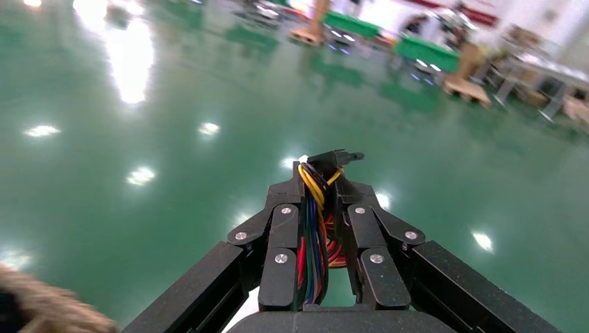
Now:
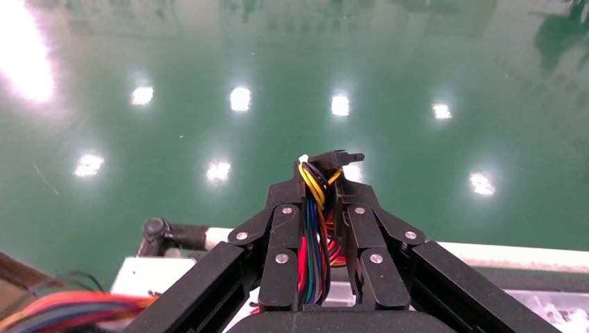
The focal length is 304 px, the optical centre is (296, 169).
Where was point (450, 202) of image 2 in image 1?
out of view
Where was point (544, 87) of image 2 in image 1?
out of view
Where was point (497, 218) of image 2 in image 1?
out of view
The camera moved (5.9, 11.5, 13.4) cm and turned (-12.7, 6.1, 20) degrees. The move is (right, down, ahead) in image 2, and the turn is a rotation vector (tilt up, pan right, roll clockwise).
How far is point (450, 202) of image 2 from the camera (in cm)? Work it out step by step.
Match in image 1: out of view, so can't triangulate
Depth ≈ 149.5 cm
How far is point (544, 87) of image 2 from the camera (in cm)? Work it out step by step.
Match in image 1: out of view, so can't triangulate
Depth ≈ 230.1 cm
